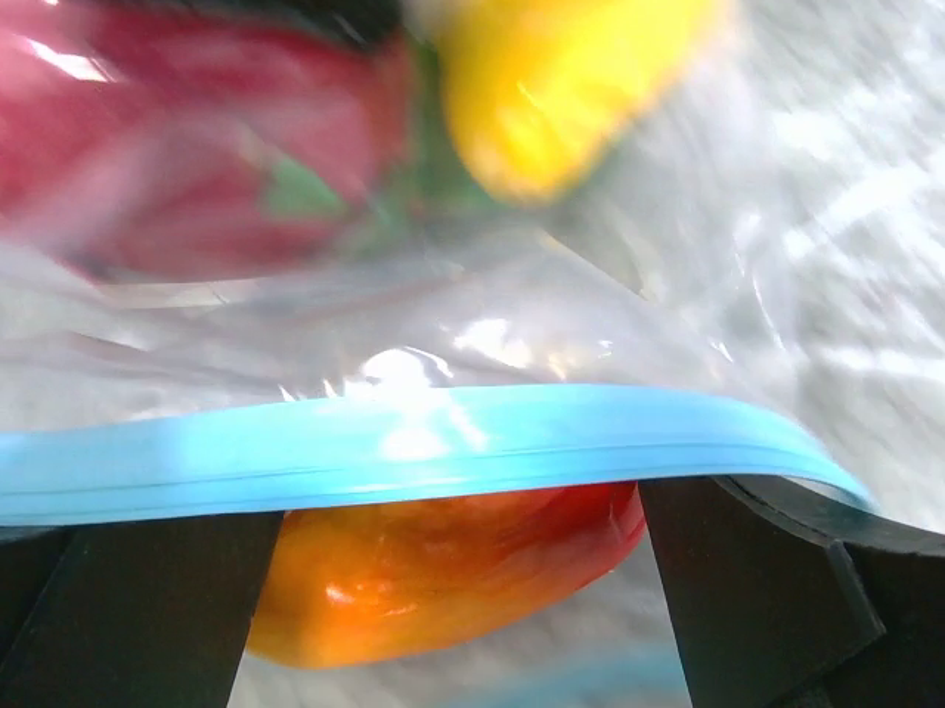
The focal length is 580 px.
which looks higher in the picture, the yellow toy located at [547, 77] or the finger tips The yellow toy located at [547, 77]
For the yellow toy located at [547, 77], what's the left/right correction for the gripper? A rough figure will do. Right by 2cm
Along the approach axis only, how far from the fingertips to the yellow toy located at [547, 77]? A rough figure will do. 5cm
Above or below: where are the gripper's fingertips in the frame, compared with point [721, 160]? Below
